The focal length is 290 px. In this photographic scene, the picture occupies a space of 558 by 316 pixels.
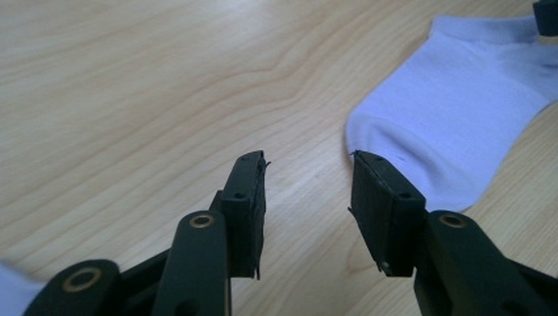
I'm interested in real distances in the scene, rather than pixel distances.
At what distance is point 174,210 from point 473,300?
12.9cm

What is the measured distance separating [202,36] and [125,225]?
0.130m

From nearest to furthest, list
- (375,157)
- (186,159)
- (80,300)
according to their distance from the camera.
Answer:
(80,300) → (375,157) → (186,159)

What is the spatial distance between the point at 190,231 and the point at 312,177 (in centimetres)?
9.7

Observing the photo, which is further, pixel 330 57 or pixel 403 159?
pixel 330 57

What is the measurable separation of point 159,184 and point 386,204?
116 millimetres

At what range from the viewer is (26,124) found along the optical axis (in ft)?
0.524

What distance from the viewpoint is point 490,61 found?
0.193 m

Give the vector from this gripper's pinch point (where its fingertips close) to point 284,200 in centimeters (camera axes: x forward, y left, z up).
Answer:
(3.5, 0.7, -1.5)

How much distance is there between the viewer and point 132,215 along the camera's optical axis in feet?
0.465

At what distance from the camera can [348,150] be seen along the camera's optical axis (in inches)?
6.40

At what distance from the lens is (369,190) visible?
0.294ft

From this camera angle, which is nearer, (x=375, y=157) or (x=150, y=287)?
(x=150, y=287)

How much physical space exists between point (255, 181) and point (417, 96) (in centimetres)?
14.0

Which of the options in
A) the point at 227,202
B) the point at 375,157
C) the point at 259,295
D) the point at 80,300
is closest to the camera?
the point at 80,300

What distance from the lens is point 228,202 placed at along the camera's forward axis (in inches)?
2.91

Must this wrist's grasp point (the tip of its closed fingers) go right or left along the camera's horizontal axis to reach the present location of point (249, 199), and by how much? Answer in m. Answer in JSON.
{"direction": "left", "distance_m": 0.017}

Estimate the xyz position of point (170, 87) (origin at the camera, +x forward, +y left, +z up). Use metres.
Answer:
(0.175, 0.067, 0.043)

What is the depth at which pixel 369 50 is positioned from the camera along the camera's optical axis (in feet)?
0.642

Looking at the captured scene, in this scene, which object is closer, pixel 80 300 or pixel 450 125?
pixel 80 300

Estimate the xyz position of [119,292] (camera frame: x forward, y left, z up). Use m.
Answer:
(0.057, 0.032, -0.027)

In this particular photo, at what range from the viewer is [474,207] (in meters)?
0.152

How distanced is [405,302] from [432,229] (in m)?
0.085

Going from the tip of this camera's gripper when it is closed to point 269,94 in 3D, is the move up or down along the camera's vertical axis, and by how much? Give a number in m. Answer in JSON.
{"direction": "up", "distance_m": 0.047}

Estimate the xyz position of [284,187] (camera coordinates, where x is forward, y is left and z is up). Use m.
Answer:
(0.152, -0.003, -0.016)

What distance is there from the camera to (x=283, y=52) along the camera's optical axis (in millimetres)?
191

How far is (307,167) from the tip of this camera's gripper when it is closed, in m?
0.044
